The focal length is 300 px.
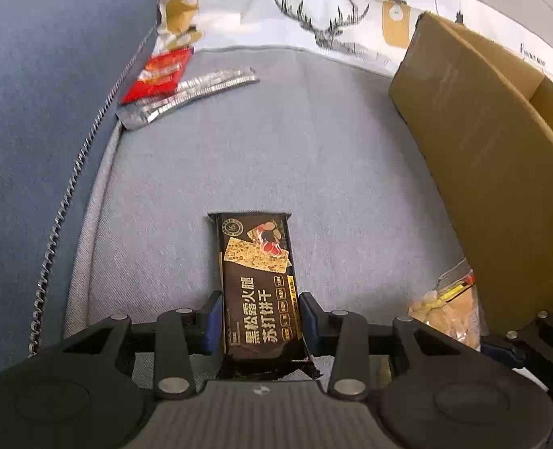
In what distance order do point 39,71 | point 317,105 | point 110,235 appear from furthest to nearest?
1. point 317,105
2. point 110,235
3. point 39,71

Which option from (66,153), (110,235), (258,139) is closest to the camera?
(66,153)

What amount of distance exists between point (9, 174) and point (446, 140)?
0.328 metres

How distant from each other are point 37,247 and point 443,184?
0.320m

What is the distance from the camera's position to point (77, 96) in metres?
0.159

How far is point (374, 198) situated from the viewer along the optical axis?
23.8 cm

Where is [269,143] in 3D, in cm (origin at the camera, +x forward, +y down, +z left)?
(25.8, -7.2, 0.6)

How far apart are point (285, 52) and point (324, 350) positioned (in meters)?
0.367

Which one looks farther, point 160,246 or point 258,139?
point 258,139

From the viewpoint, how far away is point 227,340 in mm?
132

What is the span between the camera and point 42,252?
0.415 ft

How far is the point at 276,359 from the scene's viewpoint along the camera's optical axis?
13.0cm

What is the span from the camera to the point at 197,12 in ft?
1.277

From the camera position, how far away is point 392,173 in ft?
0.854

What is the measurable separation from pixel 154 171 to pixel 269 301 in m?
0.149

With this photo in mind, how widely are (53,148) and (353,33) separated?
50.8 centimetres

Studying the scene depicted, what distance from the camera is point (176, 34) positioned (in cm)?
37.7

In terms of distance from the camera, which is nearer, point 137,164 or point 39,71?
point 39,71

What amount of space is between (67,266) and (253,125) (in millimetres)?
200

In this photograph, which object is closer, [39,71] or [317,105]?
[39,71]

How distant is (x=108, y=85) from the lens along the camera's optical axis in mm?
213

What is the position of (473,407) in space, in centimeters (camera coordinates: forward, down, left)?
(4.6, 4.0, -4.5)

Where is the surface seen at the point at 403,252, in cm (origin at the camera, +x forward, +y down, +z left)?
(21.3, 2.1, -9.6)
